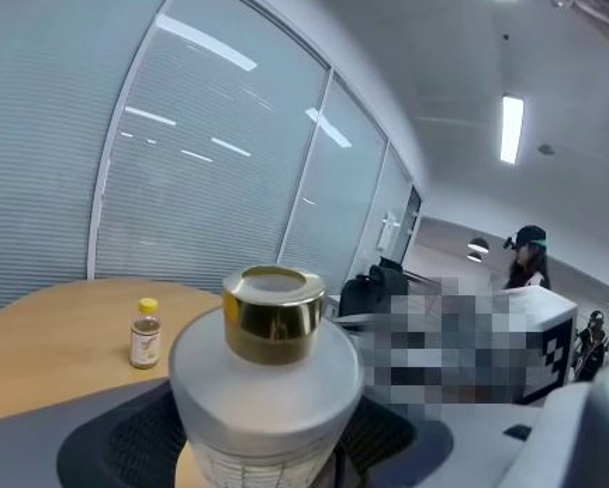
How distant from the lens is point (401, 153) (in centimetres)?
255.8

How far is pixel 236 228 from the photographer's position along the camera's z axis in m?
1.176

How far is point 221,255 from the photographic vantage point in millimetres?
1135

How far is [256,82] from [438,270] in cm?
422.0

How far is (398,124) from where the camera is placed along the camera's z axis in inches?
93.10

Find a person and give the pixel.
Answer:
(529, 253)

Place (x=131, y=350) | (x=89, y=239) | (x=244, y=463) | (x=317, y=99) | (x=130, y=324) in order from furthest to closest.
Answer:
(x=317, y=99) → (x=89, y=239) → (x=130, y=324) → (x=131, y=350) → (x=244, y=463)

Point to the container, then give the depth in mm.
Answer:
(263, 408), 45 mm

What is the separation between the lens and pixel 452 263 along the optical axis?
3724 mm

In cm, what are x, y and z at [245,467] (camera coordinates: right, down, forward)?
(-1.5, 7.1, 4.4)

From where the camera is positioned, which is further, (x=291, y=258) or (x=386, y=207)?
(x=386, y=207)

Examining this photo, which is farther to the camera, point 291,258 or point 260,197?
point 291,258

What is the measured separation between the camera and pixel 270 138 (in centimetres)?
119.5

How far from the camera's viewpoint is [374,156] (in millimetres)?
2116

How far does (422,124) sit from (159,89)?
11.022ft

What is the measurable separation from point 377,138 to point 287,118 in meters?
1.218

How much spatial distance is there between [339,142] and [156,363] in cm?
179.8

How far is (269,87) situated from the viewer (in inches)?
43.37

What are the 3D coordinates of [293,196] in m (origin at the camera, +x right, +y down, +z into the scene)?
(-0.071, -0.324, 1.439)
